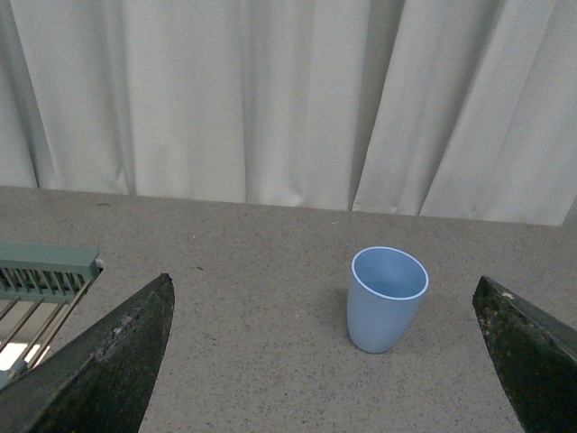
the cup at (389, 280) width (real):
2.8 inches
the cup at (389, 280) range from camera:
16.4 inches
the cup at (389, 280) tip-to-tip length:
4.6 inches
